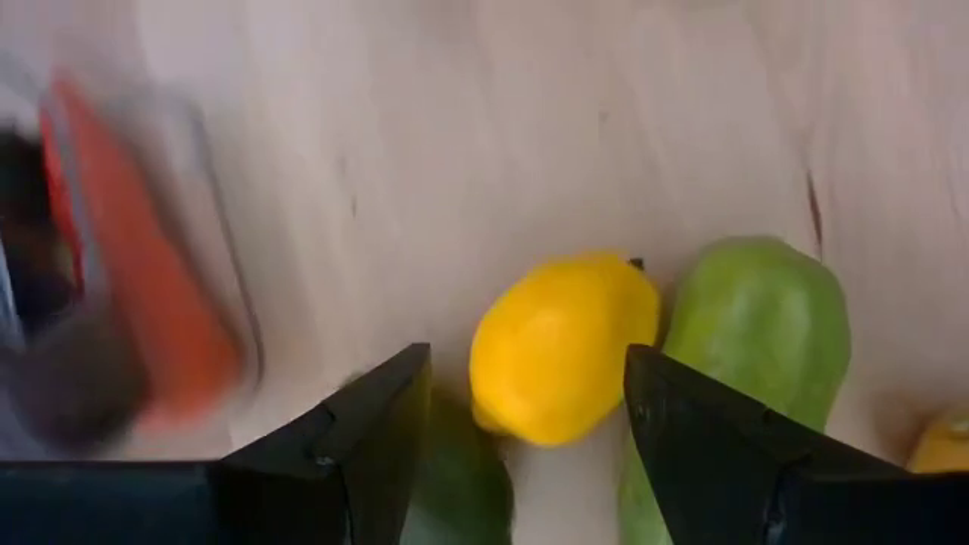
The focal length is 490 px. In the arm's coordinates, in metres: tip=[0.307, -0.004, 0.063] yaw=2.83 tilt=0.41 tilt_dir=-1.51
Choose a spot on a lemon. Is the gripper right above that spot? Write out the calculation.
Lemon: at (556, 332)
Going straight down, the gripper lands at: (540, 349)
Error right in the image ~ 0.004 m
Error up in the image ~ 0.004 m
Image right, in the arm's axes = (cos(yaw), sin(yaw)) = (cos(2.83), sin(2.83)) = (-0.952, 0.307)
Image up, in the arm's axes = (-sin(yaw), cos(yaw)) = (-0.307, -0.952)
Move = error right * image right + error up * image up = 0.004 * (-0.952, 0.307) + 0.004 * (-0.307, -0.952) = (-0.005, -0.003) m
New position = tip + move = (0.307, -0.004) + (-0.005, -0.003) = (0.302, -0.007) m
Length of the move = sqrt((-0.005)**2 + (-0.003)**2) = 0.006 m
Lined up (within 0.02 m)? 0.006 < 0.02, so yes
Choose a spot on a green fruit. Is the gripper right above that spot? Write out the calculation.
Green fruit: at (462, 500)
Going straight down, the gripper lands at: (540, 349)
Error right in the image ~ -0.023 m
Error up in the image ~ -0.043 m
Image right, in the arm's axes = (cos(yaw), sin(yaw)) = (cos(2.83), sin(2.83)) = (-0.952, 0.307)
Image up, in the arm's axes = (-sin(yaw), cos(yaw)) = (-0.307, -0.952)
Move = error right * image right + error up * image up = -0.023 * (-0.952, 0.307) + (-0.043) * (-0.307, -0.952) = (0.035, 0.034) m
New position = tip + move = (0.307, -0.004) + (0.035, 0.034) = (0.342, 0.030) m
Length of the move = sqrt(0.035**2 + 0.034**2) = 0.049 m
Lined up (within 0.02 m)? 0.049 >= 0.02, so no
